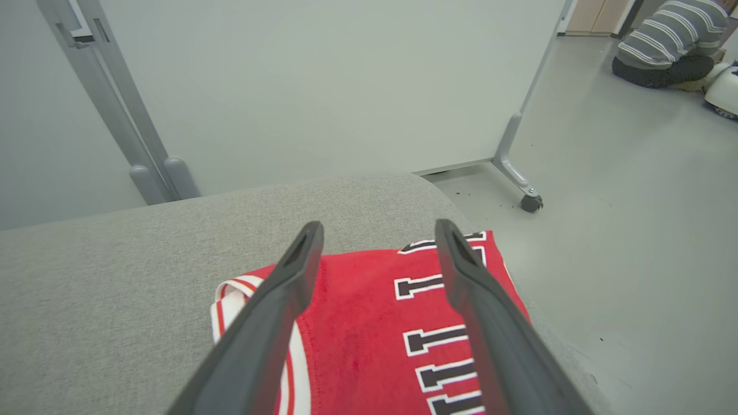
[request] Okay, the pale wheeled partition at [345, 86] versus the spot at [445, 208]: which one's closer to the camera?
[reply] I'd say the spot at [445, 208].
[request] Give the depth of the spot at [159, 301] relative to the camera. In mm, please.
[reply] Approximately 232mm.
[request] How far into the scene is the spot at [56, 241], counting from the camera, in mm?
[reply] Somewhere near 267mm.
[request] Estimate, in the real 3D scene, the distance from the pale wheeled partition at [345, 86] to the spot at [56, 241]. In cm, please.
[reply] I'd say 49.4cm.
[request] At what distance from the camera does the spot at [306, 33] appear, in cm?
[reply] It's about 48.3cm away.
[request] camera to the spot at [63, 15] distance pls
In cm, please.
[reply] 35.0cm from the camera.
